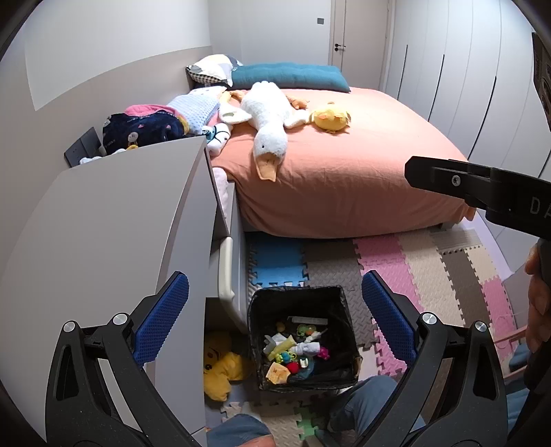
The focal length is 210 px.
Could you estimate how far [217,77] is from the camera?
145.5cm

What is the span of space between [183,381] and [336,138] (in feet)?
3.529

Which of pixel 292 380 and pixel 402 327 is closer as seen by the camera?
pixel 402 327

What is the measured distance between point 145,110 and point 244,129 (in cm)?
53.2

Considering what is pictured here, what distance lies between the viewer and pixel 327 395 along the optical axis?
2.011ft

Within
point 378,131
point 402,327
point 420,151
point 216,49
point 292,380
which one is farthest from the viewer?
point 216,49

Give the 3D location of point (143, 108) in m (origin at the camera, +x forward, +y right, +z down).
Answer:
(0.589, -0.488, -0.407)

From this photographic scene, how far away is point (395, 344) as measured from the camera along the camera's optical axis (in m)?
0.068

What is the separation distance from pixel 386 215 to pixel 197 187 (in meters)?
0.953

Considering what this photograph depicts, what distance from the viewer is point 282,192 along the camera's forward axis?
2.786 ft

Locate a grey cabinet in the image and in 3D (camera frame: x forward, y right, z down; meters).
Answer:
(121,220), at (0.239, -0.217, 0.002)

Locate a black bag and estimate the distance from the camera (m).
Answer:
[262,330], 0.765 m

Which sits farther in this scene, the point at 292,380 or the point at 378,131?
the point at 378,131

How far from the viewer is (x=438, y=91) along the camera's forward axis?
155.0 centimetres

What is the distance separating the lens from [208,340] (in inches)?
27.96

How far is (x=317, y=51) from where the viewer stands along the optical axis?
2.214 meters

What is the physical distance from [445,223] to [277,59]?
2.709 m

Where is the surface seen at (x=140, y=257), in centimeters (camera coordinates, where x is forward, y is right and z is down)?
(20.3, -15.4, 4.4)

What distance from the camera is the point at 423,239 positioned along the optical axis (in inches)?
44.01
